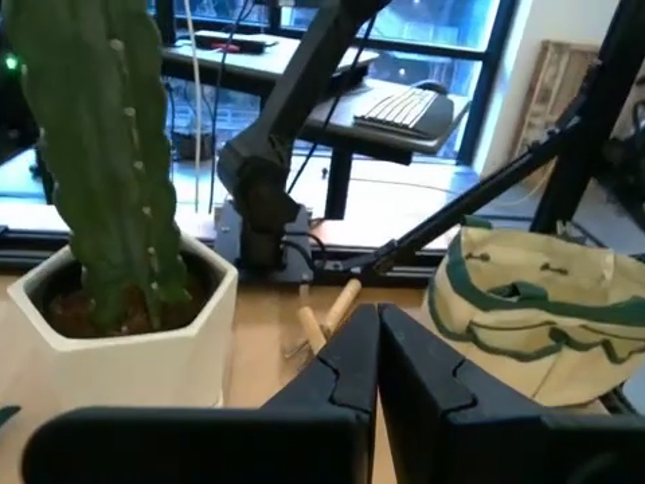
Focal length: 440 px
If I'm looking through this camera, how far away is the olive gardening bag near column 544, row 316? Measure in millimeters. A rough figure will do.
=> 338 mm
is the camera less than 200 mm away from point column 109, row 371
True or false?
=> False
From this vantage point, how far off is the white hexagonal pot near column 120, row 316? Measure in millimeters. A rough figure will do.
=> 293 mm
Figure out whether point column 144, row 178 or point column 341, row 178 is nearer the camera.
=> Point column 144, row 178
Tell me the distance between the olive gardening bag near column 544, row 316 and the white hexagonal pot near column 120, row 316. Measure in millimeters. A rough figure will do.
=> 314 mm
